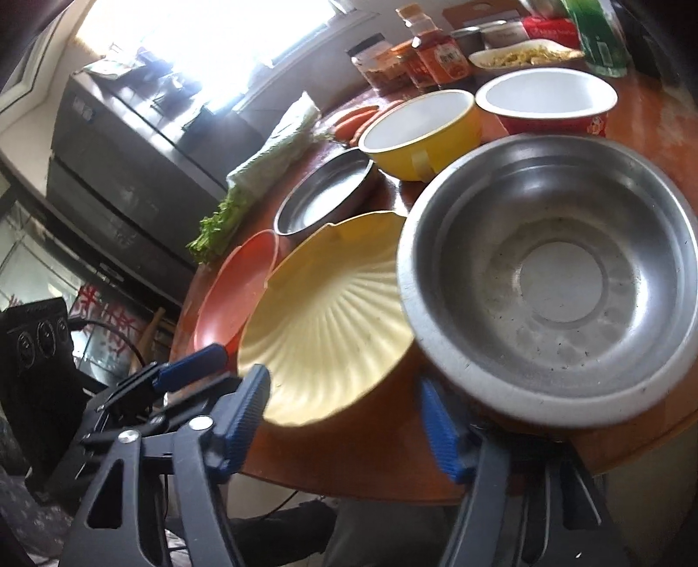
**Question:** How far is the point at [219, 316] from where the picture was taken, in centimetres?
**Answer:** 28.9 cm or so.

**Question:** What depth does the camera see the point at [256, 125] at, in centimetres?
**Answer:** I'd estimate 120.7 cm.

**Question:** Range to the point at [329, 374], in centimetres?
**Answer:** I'd estimate 15.4 cm.

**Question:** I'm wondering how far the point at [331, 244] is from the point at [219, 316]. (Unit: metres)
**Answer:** I'd say 0.171 m.

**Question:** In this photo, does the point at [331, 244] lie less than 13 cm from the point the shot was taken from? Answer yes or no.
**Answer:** No.

